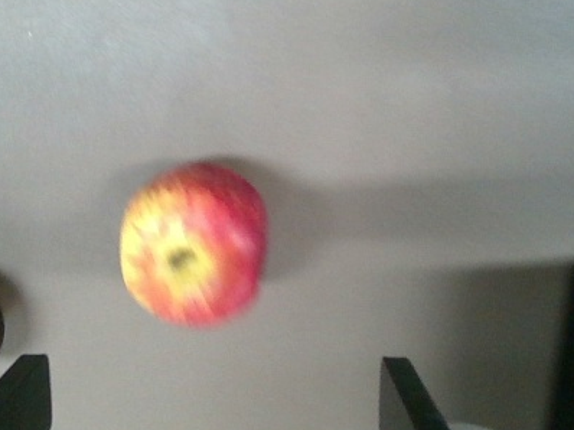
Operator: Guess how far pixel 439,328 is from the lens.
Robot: 31.6 cm
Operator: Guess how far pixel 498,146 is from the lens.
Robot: 28.2 cm
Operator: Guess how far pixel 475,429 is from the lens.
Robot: 33.4 cm
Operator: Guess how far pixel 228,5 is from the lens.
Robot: 26.5 cm
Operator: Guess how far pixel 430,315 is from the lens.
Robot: 31.3 cm
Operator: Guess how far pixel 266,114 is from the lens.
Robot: 28.2 cm
